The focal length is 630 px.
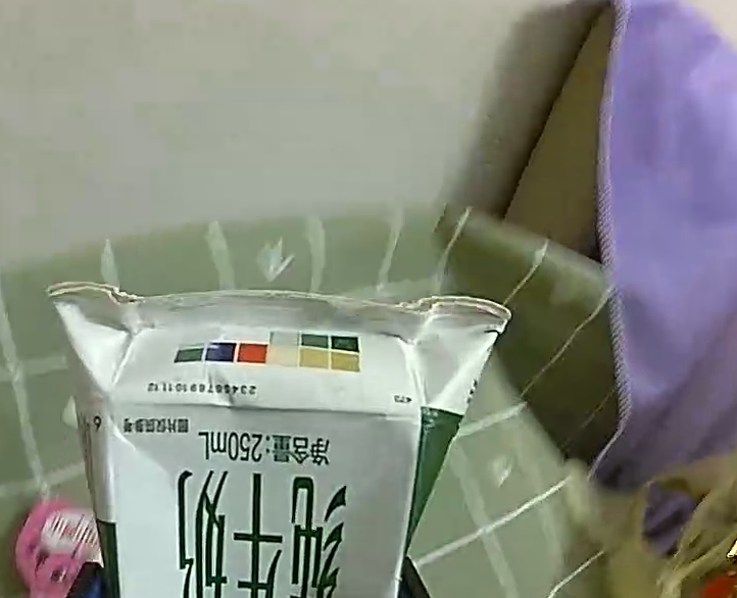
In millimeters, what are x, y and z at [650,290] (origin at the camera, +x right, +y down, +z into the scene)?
(169, -12, 351)

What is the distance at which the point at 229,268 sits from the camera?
261mm

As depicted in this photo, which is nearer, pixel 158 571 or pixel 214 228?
pixel 158 571

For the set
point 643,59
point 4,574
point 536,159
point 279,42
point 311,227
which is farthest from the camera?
point 536,159

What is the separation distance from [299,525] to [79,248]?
0.192 m

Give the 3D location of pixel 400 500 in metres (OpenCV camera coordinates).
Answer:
(0.006, 0.031, 0.095)

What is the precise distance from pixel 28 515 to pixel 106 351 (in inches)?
6.62

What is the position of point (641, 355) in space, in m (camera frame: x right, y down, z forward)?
(0.162, 0.026, 0.347)

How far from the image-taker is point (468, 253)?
34.6 cm

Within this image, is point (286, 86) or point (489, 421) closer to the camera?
point (286, 86)

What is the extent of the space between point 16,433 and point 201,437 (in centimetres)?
17.5

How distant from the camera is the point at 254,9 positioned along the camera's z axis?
0.764ft

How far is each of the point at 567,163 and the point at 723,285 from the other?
131 mm

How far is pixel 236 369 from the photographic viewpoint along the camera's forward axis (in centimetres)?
9.6

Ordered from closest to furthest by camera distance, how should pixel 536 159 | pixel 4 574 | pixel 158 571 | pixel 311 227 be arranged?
pixel 158 571 → pixel 4 574 → pixel 311 227 → pixel 536 159

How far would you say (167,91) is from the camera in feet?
0.763

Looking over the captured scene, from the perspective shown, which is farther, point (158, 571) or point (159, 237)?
point (159, 237)

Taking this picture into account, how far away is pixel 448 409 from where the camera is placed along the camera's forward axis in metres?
0.100

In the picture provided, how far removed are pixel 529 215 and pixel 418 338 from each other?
31.0 cm

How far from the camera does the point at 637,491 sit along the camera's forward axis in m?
0.360

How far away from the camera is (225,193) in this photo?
0.925 feet

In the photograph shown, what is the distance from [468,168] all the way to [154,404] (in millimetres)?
316

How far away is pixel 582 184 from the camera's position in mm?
356
